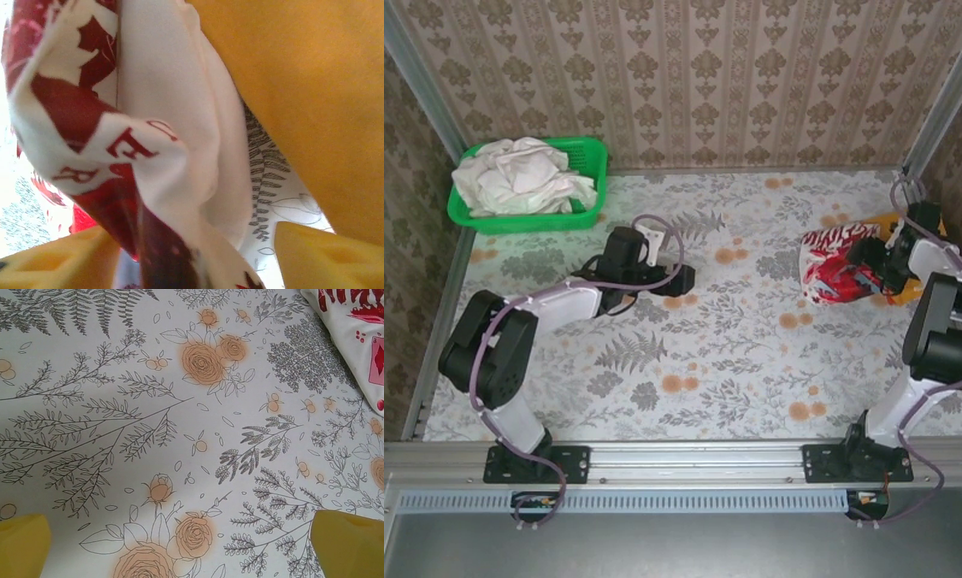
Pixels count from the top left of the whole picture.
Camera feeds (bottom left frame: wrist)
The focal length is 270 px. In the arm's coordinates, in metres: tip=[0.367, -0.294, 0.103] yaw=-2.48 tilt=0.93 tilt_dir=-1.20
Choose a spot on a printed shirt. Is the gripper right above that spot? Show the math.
Printed shirt: at (356, 332)
Going straight down, the gripper lands at: (133, 534)
Offset right in the image ≈ 0.239 m
Offset up in the image ≈ 0.213 m
Image right, in the arm's axes = (cos(yaw), sin(yaw)) = (cos(-2.48), sin(-2.48)) = (-0.789, -0.614)
Image up, in the arm's axes = (-sin(yaw), cos(yaw)) = (0.614, -0.789)
Move = offset right × image right + offset up × image up = 0.239 × (-0.789, -0.614) + 0.213 × (0.614, -0.789) = (-0.058, -0.315) m
Goal = tip + move = (0.367, -0.294) + (-0.058, -0.315) = (0.309, -0.609) m
Length of the move = √((-0.058)² + (-0.315)²) = 0.320 m
Lined up (within 0.02 m)? 0.320 ≥ 0.02, so no
